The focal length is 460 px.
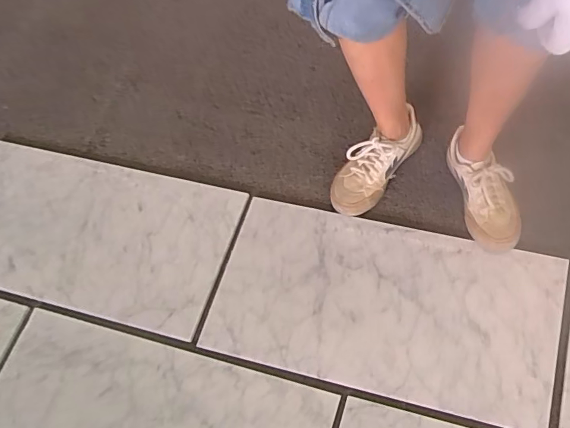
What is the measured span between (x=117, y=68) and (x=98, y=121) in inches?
6.11

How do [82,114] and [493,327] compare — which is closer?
[493,327]

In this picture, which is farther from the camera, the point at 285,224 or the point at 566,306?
the point at 285,224

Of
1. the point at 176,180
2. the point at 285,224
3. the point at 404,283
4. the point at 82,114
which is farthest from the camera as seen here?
the point at 82,114

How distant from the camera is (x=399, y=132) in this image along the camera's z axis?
0.819m

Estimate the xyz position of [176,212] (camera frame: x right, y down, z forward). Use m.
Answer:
(-0.206, 0.002, 0.984)

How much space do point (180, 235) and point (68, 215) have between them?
0.802 feet

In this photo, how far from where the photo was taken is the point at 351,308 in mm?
802

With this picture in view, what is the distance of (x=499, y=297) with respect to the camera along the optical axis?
73.6 centimetres

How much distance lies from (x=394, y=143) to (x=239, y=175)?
1.101 feet

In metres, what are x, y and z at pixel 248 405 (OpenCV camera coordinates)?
(-0.060, 0.328, 0.783)

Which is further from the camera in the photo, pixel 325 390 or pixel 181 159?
pixel 181 159

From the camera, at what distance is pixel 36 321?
95.9 centimetres

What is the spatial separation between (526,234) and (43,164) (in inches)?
39.52

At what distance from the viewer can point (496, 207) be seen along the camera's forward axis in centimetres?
75.8

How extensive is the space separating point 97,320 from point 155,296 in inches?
4.54

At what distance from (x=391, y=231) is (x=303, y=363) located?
0.287 meters

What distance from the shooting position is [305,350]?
31.16 inches

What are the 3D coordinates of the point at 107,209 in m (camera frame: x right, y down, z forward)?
(-0.343, -0.001, 1.015)

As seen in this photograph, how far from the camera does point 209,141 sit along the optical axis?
41.01 inches

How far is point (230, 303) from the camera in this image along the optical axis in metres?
0.870

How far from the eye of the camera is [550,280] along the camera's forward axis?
72.3cm

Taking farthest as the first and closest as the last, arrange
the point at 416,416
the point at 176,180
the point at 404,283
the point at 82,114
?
1. the point at 82,114
2. the point at 176,180
3. the point at 404,283
4. the point at 416,416
